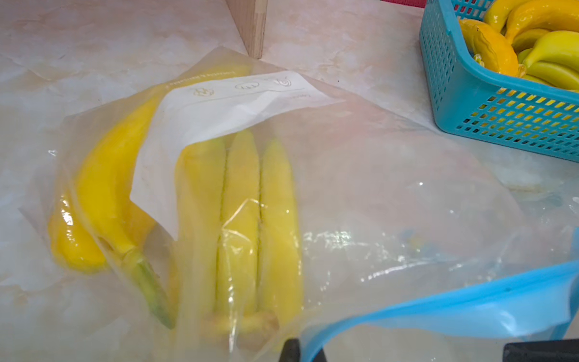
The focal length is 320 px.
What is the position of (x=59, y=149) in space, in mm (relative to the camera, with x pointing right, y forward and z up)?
(-202, 294, 26)

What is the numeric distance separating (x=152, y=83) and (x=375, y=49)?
0.30m

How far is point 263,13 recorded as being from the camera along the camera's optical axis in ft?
1.17

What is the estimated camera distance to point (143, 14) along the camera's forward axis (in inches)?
16.22

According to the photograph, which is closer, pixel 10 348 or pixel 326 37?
pixel 10 348

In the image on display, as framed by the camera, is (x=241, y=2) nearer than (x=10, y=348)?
No

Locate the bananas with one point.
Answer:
[236,212]

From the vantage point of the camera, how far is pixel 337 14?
48.6cm

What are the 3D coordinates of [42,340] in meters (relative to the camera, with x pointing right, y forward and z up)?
(-0.161, 0.223, -0.098)

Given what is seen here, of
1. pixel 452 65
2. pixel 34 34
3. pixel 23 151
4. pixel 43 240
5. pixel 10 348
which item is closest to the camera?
pixel 10 348

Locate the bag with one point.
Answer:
(346, 166)

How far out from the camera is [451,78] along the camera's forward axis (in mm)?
336

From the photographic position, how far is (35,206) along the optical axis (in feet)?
0.88

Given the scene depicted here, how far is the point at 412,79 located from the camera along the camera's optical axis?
434 mm

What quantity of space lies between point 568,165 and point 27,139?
59.1 cm

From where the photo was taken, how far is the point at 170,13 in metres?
0.42

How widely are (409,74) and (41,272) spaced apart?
0.44 m

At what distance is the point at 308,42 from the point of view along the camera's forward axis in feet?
1.44

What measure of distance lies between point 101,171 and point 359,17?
1.393ft
